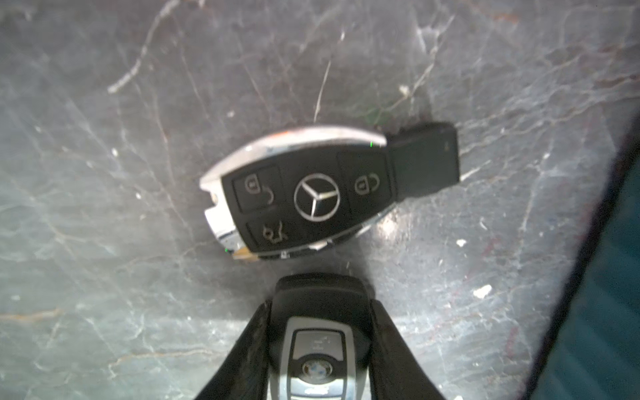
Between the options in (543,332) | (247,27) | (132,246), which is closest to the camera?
(247,27)

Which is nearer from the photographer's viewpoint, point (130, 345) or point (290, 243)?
point (290, 243)

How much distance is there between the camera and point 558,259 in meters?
0.09

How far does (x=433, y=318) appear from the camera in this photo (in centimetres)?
10.0

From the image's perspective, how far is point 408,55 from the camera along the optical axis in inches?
2.49

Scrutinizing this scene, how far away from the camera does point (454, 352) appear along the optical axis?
0.11m

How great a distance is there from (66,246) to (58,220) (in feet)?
0.03

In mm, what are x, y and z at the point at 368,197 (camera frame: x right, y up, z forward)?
(14, -1, 62)

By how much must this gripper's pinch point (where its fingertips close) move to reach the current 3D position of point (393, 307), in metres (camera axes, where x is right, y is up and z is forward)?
(0.032, 0.004, 0.001)

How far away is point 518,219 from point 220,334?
0.13 metres

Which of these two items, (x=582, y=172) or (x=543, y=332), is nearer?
(x=582, y=172)

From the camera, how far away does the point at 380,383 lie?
61 millimetres

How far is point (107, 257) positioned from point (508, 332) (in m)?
0.17

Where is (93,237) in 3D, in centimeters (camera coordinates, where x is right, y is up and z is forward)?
(-8.2, -1.6, 8.2)

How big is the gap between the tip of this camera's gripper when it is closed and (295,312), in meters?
0.02

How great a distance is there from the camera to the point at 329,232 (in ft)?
0.21

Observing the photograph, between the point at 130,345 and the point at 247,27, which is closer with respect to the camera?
the point at 247,27

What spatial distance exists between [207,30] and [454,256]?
10.9cm

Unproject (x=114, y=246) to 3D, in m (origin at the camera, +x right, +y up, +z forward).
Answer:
(-0.076, -0.019, 0.083)

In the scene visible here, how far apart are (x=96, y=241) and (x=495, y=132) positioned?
143 millimetres

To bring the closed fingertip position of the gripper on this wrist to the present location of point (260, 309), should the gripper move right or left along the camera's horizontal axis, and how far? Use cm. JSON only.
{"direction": "left", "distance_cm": 2.2}

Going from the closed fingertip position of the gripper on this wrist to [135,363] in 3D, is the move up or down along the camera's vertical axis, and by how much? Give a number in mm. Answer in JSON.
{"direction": "down", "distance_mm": 26}

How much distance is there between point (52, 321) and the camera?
95mm

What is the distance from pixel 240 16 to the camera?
0.06 metres

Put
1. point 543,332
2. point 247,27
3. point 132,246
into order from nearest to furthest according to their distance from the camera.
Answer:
point 247,27 < point 132,246 < point 543,332

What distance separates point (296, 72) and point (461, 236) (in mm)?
80

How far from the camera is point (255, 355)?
0.07 metres
